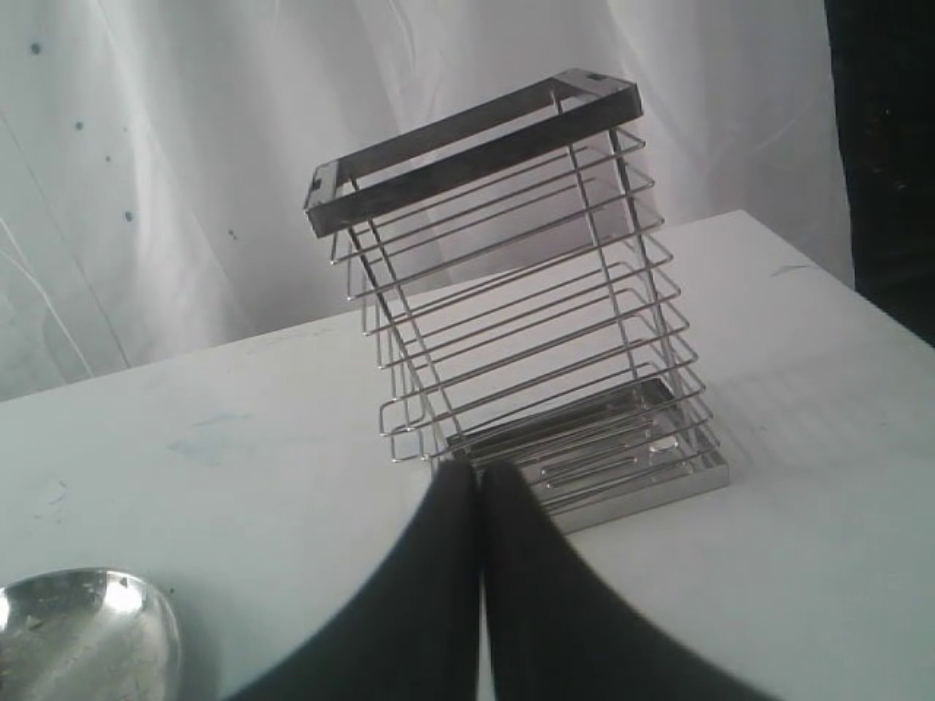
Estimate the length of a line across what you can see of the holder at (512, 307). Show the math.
True size ≈ 23.7 cm
Edges: (459, 112), (596, 524)
Size in the image = √((596 - 459)² + (524 - 112)²) = 434 px
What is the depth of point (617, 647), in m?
0.067
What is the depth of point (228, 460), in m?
0.545
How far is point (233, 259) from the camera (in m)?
0.781
